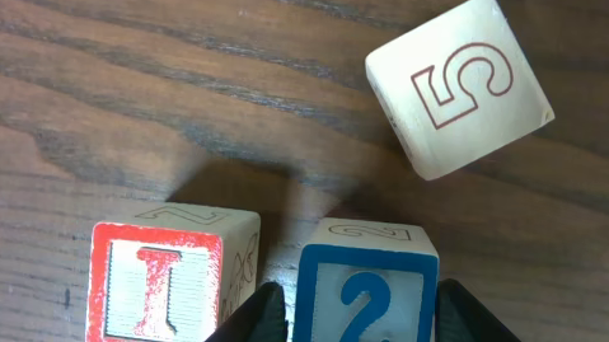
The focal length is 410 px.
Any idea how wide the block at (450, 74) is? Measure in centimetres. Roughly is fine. That'd be about 3 cm.
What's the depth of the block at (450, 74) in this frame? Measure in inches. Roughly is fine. Maybe 3 in.
